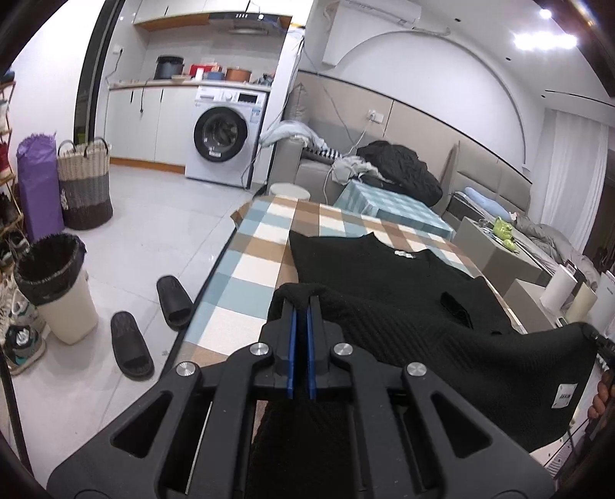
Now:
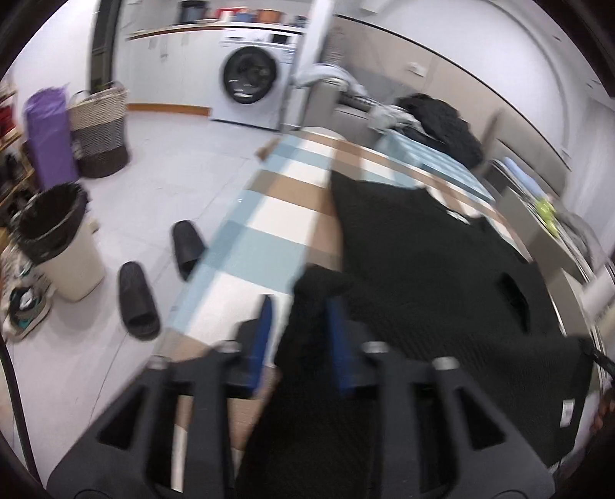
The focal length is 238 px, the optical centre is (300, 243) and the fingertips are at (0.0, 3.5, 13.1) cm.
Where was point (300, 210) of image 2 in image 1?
[270, 263]
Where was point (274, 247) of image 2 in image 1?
[253, 290]
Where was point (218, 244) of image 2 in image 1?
[211, 288]
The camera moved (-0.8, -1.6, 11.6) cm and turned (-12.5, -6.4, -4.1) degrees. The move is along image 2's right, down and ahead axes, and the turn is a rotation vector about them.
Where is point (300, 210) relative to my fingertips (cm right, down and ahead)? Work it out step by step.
Same point in image 1: (270, 263)
Lens distortion: small
With the camera's turn undone = (270, 263) rotated by (12.5, 6.4, 4.1) degrees = (297, 210)
Disparity in x = 297 - 300 = -3 px, too small to triangulate
Depth ≈ 30.9 cm
Right of the camera = (x - centre x) * depth / focal length = (300 - 300) * 30.9 / 238 = 0.0 cm
Down from the camera = (y - centre y) * depth / focal length = (210 - 243) * 30.9 / 238 = -4.3 cm
From the fingertips = (right, down, depth) - fingertips = (0.0, -4.3, 30.9) - (0.0, 3.5, 13.1) = (0.0, -7.8, 17.8) cm
Would closing now pinch that exact spot? no
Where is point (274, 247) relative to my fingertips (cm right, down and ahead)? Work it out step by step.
Same point in image 1: (253, 290)
Lens distortion: too large to triangulate
Depth ≈ 25.3 cm
Right of the camera = (x - centre x) * depth / focal length = (274 - 300) * 25.3 / 238 = -2.8 cm
Down from the camera = (y - centre y) * depth / focal length = (247 - 243) * 25.3 / 238 = 0.4 cm
From the fingertips = (right, down, depth) - fingertips = (-2.8, 0.4, 25.3) - (0.0, 3.5, 13.1) = (-2.8, -3.1, 12.2) cm
Would closing now pinch that exact spot? no
